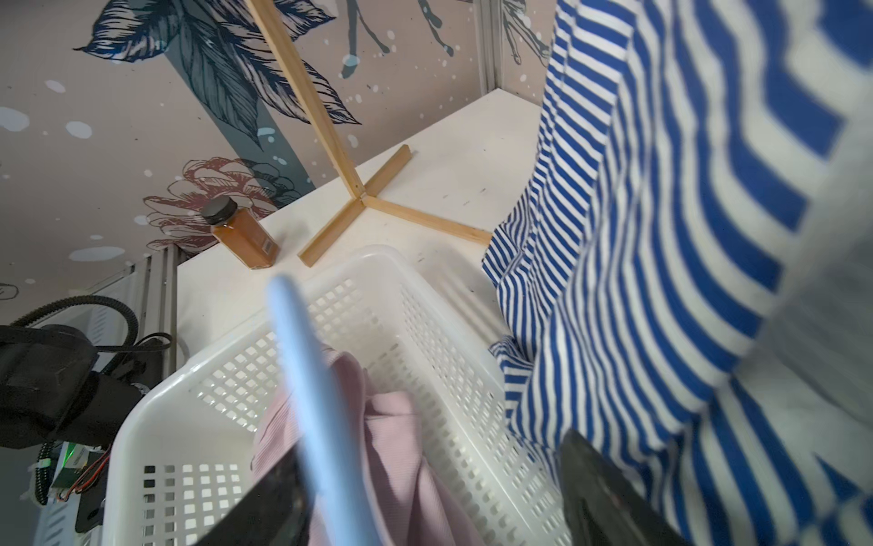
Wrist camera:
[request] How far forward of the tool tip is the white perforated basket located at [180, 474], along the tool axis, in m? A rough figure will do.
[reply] I'd say 0.08 meters.
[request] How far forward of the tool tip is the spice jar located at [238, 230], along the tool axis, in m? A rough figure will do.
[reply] I'd say 0.34 meters.
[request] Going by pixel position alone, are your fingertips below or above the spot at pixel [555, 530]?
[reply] The fingertips appear above the spot at pixel [555, 530] in the photo.
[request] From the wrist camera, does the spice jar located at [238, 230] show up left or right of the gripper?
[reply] Looks like left.
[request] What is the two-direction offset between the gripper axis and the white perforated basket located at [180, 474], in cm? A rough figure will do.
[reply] It's 20 centimeters to the left and 15 centimeters down in the gripper's frame.
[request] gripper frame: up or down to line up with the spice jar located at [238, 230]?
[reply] For pointing at the spice jar located at [238, 230], the required vertical shift in the gripper's own frame is down.
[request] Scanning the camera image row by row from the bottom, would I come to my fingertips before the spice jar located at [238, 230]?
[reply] Yes.
